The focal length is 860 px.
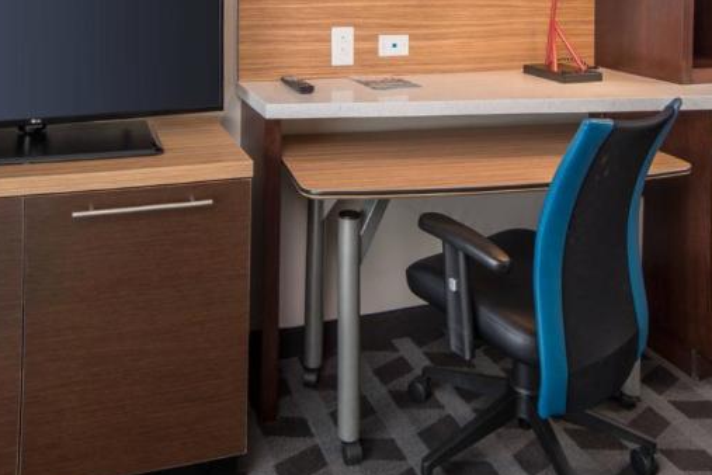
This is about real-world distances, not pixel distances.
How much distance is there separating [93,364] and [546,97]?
1.36 metres

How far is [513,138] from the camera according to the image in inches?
109

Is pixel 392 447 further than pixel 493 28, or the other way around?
pixel 493 28

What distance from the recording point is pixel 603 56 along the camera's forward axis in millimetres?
3119

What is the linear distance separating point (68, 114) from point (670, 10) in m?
1.86

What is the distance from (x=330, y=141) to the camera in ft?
8.78

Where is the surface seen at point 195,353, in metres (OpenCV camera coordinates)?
(-0.37, 0.27, 2.14)

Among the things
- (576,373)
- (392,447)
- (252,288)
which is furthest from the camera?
(252,288)

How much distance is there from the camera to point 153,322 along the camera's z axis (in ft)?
6.87

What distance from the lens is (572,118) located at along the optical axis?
3092 mm

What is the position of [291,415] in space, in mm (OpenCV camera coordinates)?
(-177, 512, 2604)

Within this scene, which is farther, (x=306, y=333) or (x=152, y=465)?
(x=306, y=333)

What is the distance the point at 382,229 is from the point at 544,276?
1.26 m

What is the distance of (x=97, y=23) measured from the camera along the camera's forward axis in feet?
7.30

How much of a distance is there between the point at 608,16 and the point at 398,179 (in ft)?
4.51

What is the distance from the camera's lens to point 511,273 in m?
2.16

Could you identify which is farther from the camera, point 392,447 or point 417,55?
point 417,55

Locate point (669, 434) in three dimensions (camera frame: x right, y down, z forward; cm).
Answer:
(89, 56, 238)

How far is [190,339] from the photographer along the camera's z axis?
2127 millimetres

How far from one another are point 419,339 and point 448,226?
1229mm

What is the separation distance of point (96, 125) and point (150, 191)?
1.76 feet

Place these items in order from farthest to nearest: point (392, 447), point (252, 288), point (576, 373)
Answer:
point (252, 288), point (392, 447), point (576, 373)

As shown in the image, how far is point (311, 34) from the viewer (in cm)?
280
